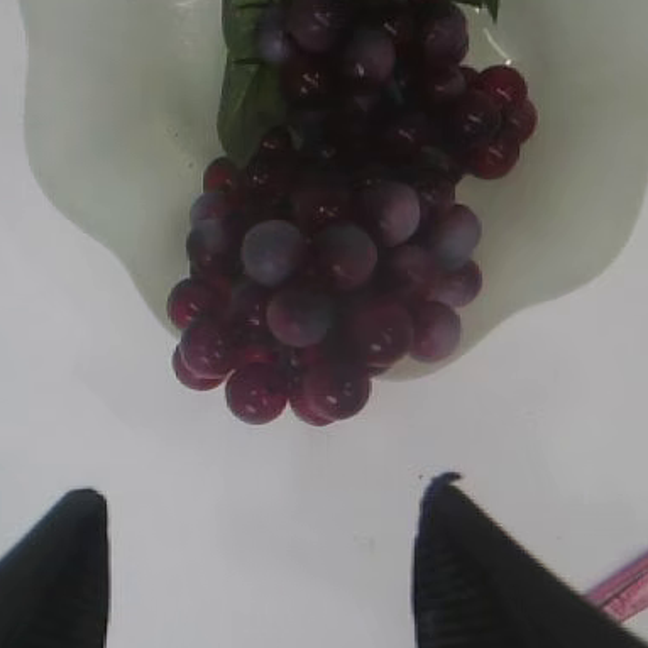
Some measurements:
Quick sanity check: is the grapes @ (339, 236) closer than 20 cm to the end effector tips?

Yes

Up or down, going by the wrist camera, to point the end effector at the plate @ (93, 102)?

Up

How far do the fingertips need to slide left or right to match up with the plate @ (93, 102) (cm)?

Left 5.6 cm

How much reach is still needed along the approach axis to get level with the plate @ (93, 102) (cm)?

About 19.4 cm

